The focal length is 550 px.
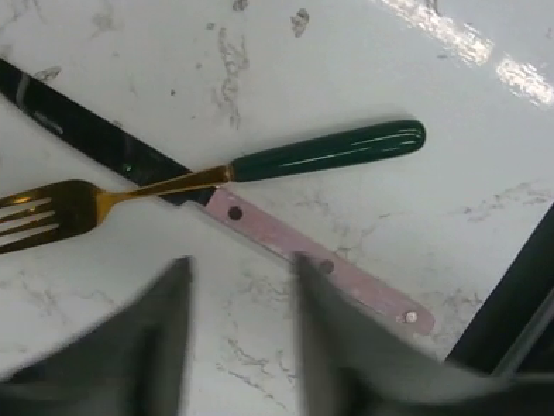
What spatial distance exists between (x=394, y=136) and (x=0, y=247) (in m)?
0.173

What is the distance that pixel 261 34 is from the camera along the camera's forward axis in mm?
223

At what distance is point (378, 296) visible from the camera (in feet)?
0.836

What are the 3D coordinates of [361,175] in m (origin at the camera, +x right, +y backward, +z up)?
(0.036, -0.241, 0.014)

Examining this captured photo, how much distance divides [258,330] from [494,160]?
12.9 cm

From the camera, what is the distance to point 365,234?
0.811ft

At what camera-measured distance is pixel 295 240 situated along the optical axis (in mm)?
244

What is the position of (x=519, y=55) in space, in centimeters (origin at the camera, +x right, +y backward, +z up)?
(10.2, -23.7, 6.4)

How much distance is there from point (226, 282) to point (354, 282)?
0.058 metres

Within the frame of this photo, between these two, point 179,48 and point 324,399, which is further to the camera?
point 179,48

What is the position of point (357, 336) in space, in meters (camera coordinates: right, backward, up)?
(0.013, -0.091, -0.021)

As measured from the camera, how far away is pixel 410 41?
0.755 ft

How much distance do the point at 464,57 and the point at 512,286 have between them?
0.108 meters

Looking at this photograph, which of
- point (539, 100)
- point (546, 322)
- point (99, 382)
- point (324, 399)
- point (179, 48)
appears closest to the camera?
point (99, 382)

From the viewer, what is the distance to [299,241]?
24.4 cm

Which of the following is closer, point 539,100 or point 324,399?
point 324,399

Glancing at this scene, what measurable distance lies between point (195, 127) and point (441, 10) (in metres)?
0.112

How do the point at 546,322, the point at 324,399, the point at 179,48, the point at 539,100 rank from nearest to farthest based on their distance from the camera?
1. the point at 324,399
2. the point at 179,48
3. the point at 539,100
4. the point at 546,322

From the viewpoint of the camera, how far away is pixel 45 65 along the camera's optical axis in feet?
0.708

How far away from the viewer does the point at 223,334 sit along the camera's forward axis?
25.1 cm

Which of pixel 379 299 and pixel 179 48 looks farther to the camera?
pixel 379 299

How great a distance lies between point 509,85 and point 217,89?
0.124 meters

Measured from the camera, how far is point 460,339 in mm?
265
